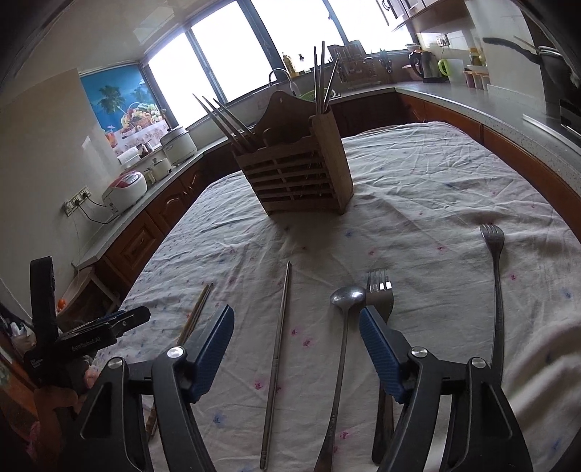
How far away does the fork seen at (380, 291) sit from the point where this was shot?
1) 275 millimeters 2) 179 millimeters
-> 2) 179 millimeters
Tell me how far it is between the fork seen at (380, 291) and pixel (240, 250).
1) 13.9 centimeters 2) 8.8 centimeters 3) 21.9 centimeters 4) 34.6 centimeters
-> 3) 21.9 centimeters
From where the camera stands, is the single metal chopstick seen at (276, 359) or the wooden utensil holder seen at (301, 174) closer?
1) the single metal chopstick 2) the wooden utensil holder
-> 1) the single metal chopstick
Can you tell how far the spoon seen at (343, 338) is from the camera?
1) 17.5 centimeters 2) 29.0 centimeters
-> 1) 17.5 centimeters
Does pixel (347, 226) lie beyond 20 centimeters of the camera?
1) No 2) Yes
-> 2) Yes
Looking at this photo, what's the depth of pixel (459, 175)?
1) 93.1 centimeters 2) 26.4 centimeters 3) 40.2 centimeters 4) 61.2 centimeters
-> 2) 26.4 centimeters
